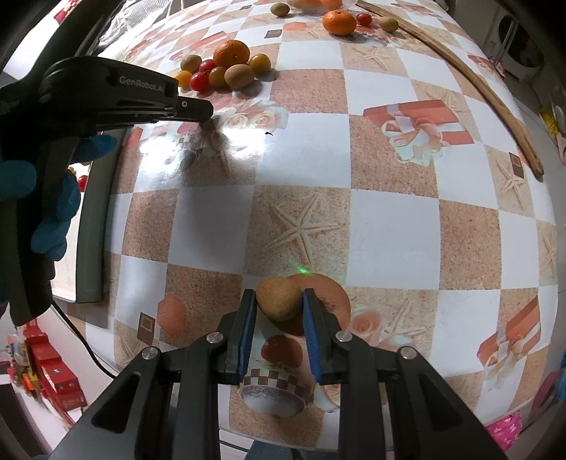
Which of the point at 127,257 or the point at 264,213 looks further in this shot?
the point at 127,257

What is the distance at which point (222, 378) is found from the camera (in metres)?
0.063

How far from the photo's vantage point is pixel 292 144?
5.81 inches

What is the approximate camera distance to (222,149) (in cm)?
16.0

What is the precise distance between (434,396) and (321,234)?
4.30 inches

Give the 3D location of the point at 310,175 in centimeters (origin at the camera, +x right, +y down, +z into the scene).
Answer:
(2.2, -4.5, 14.1)

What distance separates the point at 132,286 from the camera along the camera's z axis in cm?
16.2

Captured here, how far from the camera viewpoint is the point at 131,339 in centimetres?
15.3

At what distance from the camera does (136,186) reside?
179 mm

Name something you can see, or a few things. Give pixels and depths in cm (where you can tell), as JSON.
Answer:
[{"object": "checked tabletop", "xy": [389, 226], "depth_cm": 12.6}, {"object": "tan round fruit", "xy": [278, 298], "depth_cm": 11.1}, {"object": "thin wooden stick", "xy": [477, 85]}]

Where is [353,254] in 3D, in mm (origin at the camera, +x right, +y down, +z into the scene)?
(46, 8, 129)

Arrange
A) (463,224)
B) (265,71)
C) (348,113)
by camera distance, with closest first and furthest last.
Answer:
(463,224) → (348,113) → (265,71)

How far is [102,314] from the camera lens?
0.167 metres

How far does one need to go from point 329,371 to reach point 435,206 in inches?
5.02

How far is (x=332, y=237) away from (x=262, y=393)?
114 mm

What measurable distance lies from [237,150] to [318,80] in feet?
0.328

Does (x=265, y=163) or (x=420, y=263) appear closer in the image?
(x=420, y=263)

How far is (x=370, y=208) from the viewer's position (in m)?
0.130
